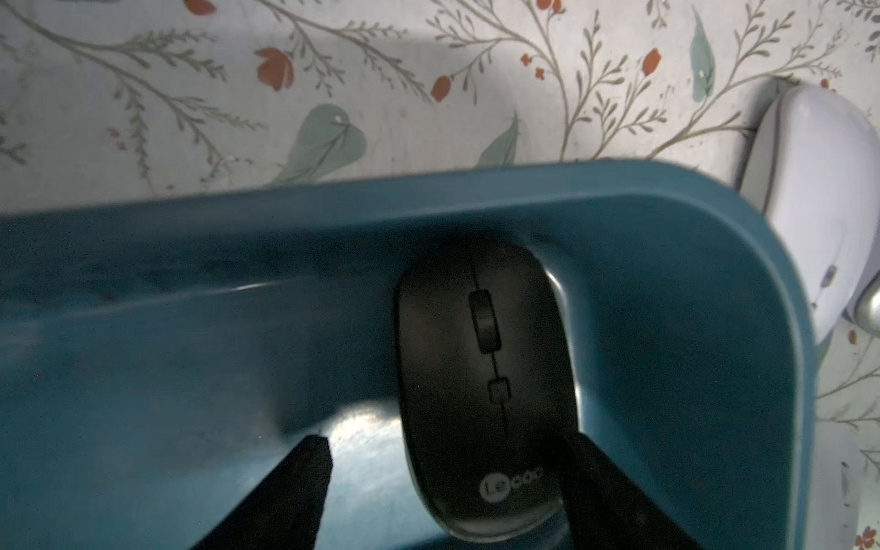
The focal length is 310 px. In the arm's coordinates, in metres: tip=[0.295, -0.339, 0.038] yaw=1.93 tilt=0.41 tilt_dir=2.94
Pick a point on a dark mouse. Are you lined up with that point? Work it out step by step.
Dark mouse: at (487, 382)
Going straight down, the gripper lands at: (438, 448)
Error right in the image ≈ 0.013 m
Error up in the image ≈ 0.022 m
Image right, in the arm's axes = (cos(yaw), sin(yaw)) = (cos(1.93), sin(1.93)) = (-0.352, 0.936)
Image up, in the arm's axes = (-sin(yaw), cos(yaw)) = (-0.936, -0.352)
Move = error right × image right + error up × image up = 0.013 × (-0.352, 0.936) + 0.022 × (-0.936, -0.352) = (-0.025, 0.004) m
New position = tip + move = (0.295, -0.339) + (-0.025, 0.004) = (0.270, -0.335) m
Length of the move = √((-0.025)² + 0.004²) = 0.025 m
Lined up (within 0.02 m)? 0.025 ≥ 0.02, so no
